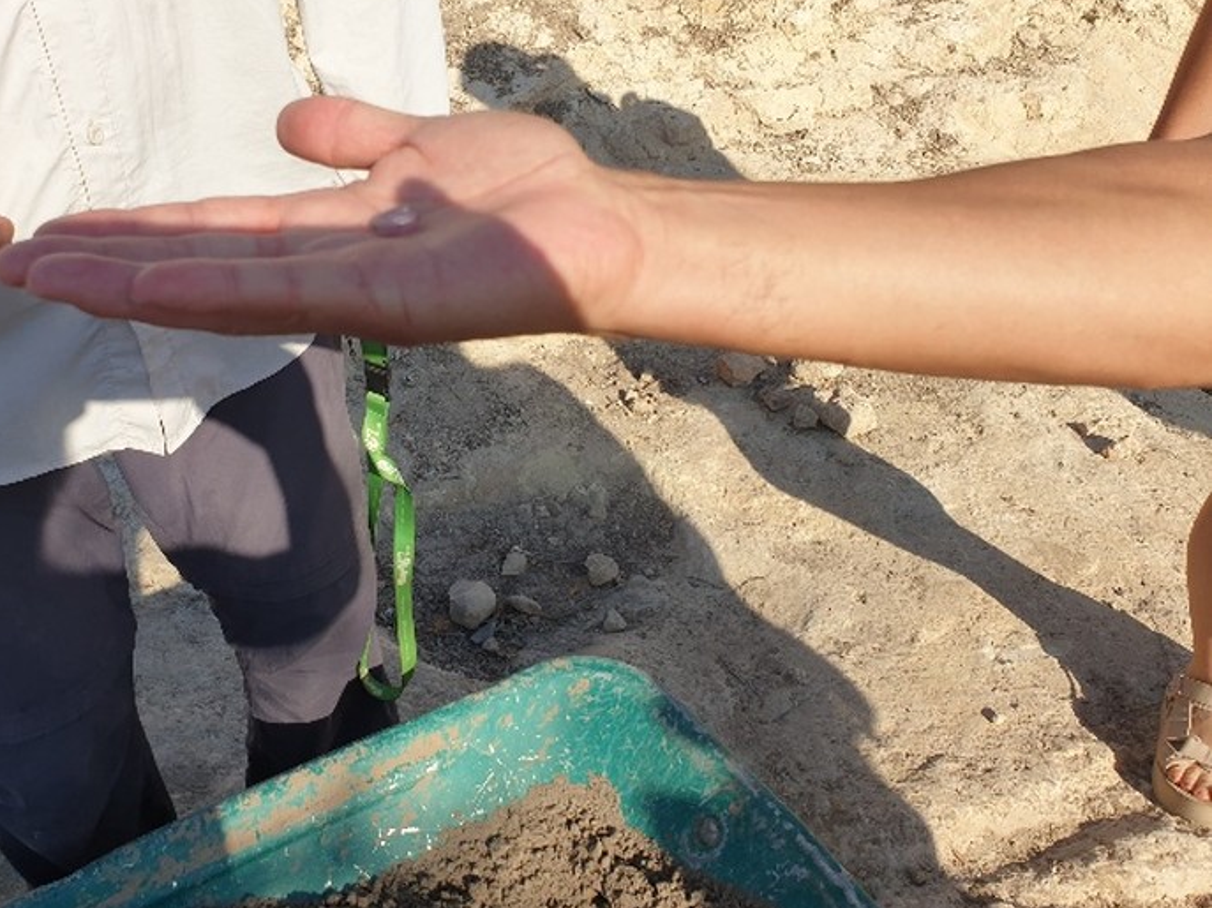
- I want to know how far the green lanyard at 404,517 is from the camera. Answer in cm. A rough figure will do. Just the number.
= 153
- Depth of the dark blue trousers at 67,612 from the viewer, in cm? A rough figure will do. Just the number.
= 139
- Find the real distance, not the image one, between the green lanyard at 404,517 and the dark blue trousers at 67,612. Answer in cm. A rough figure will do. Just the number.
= 31
